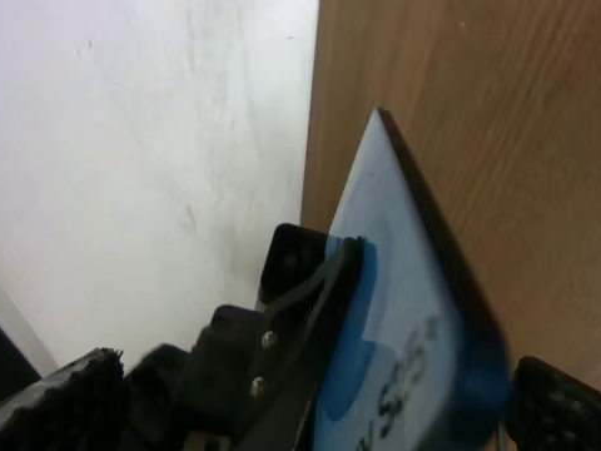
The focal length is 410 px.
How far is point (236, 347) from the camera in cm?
17.3

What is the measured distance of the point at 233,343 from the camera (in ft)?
0.570

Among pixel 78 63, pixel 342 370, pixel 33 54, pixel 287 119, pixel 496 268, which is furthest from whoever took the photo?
pixel 287 119

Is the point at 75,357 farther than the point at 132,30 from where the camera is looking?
Yes

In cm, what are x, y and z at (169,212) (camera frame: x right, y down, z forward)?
(-14.7, -1.5, 46.7)

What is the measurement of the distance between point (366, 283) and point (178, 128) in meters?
0.348

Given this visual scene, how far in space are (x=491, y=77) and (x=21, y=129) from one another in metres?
0.368

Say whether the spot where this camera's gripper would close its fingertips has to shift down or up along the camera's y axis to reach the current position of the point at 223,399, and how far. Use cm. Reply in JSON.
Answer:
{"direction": "down", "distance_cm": 3.6}

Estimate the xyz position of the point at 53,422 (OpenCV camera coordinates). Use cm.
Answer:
(-4.3, 3.5, 7.3)

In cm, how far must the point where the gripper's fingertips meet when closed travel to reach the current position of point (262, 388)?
4.9

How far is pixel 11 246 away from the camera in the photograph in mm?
377

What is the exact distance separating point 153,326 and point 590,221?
52.1cm

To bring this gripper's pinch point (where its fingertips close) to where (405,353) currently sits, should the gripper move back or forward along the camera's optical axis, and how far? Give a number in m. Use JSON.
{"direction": "back", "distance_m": 0.026}

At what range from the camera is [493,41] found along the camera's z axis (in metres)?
0.295

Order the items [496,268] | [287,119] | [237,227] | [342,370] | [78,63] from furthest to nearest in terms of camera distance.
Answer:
[237,227], [287,119], [496,268], [78,63], [342,370]

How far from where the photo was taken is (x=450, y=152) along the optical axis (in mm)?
364

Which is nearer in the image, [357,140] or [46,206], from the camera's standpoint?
[46,206]

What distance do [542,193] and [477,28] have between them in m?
0.138

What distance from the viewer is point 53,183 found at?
0.365 meters

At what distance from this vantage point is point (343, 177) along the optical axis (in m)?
0.504

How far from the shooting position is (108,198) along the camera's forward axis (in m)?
0.408

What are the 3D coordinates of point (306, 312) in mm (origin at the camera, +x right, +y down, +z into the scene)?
(2, 32, 148)

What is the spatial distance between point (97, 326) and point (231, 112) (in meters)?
0.304

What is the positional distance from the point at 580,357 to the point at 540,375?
33.0 cm

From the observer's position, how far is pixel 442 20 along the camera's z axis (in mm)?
322

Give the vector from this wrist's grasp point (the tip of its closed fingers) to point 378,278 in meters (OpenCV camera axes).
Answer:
(0.015, -0.021, 0.005)

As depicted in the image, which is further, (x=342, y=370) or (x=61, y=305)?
(x=61, y=305)
